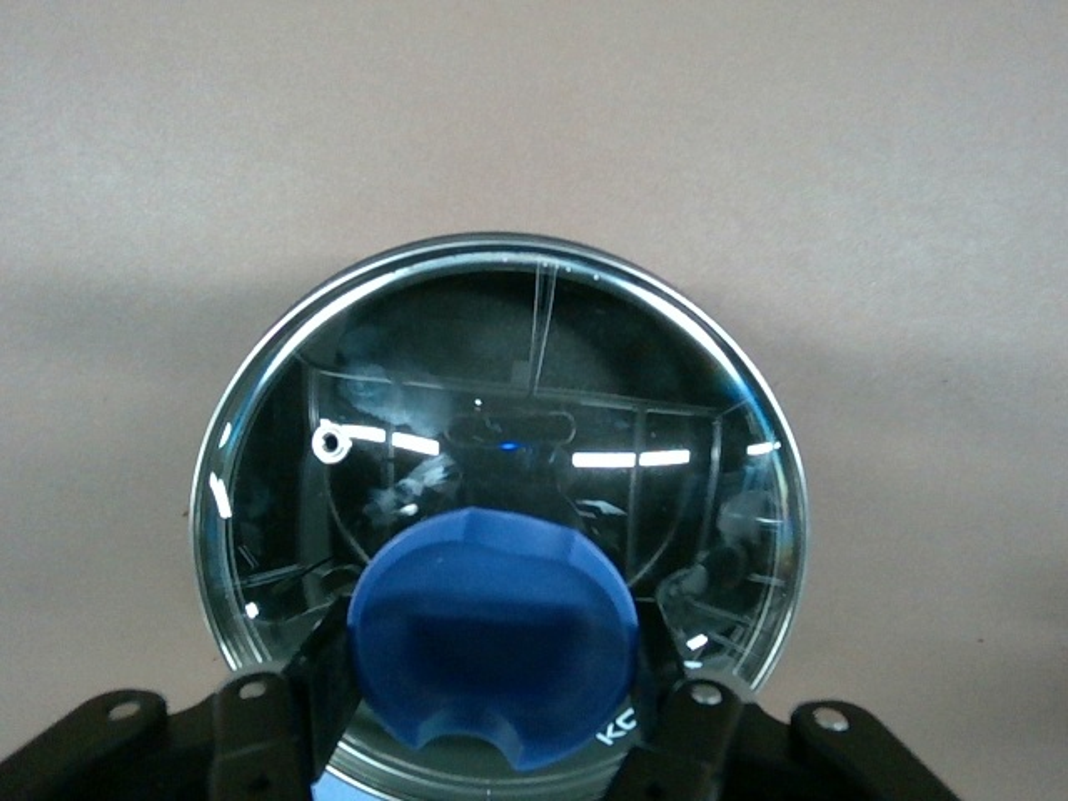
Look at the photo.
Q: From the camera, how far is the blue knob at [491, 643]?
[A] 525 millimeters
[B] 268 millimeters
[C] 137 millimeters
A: [C] 137 millimeters
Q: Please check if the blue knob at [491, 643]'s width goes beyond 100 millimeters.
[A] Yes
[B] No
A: [B] No
